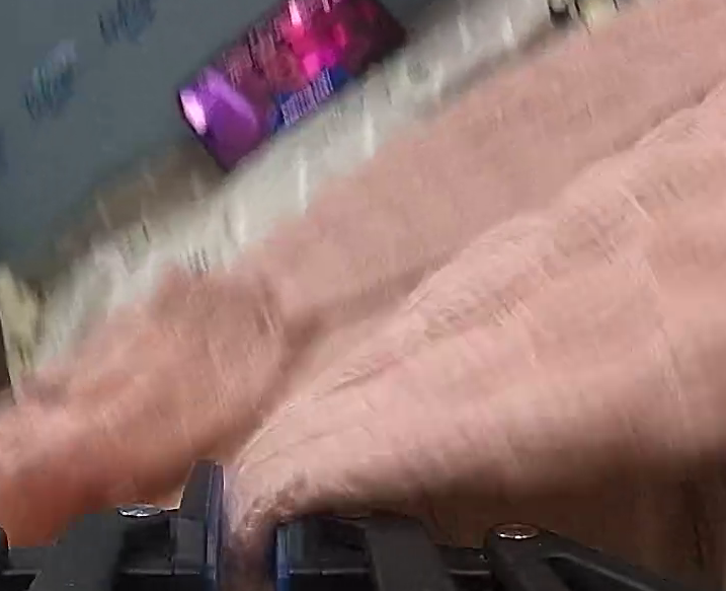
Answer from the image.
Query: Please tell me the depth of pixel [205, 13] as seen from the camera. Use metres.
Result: It's roughly 0.490 m from the lens.
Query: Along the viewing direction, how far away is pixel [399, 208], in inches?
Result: I'd say 11.8 in.
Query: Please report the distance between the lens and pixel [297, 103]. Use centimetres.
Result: It's roughly 49.7 cm from the lens.
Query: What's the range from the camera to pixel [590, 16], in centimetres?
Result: It's roughly 30.3 cm from the lens.
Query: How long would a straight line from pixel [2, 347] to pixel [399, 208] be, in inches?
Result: Somewhere around 13.4 in.
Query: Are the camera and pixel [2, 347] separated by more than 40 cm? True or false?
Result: True
